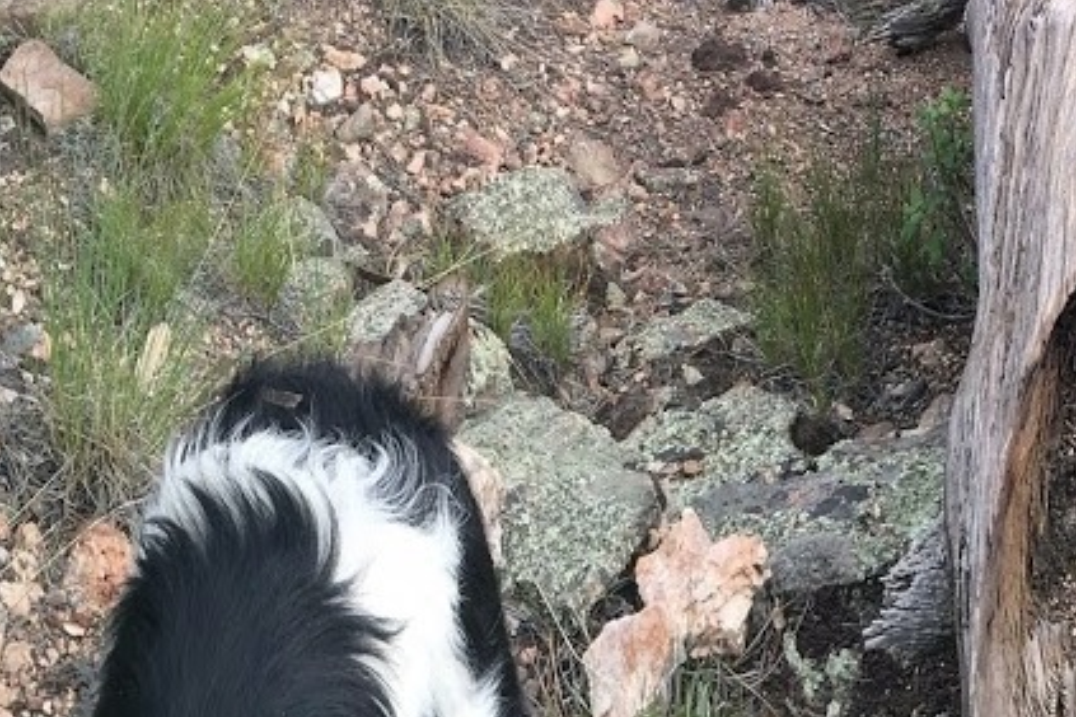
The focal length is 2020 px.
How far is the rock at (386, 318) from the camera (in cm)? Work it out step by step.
Opposite edges: (347, 351), (425, 293)
True size ≈ 22.2 cm
Size in pixels = √((425 − 347)² + (351 − 293)²) = 97 px
Depth = focal length × true size / size in pixels = 2020 × 22.2 / 97 = 462.3 cm
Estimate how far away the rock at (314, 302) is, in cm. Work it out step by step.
Opposite edges: (313, 255), (313, 339)
True size ≈ 18.7 cm
Size in pixels = 339 − 255 = 84 px
Depth = focal length × true size / size in pixels = 2020 × 18.7 / 84 = 449.7 cm
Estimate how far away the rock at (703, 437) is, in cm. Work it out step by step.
Opposite edges: (621, 448), (800, 406)
True size ≈ 40.0 cm
Size in pixels = √((800 − 621)² + (448 − 406)²) = 184 px
Depth = focal length × true size / size in pixels = 2020 × 40.0 / 184 = 439.1 cm
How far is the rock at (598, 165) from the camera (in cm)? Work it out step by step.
Opposite edges: (593, 138), (593, 196)
True size ≈ 15.3 cm
Size in pixels = 196 − 138 = 58 px
Depth = focal length × true size / size in pixels = 2020 × 15.3 / 58 = 532.9 cm
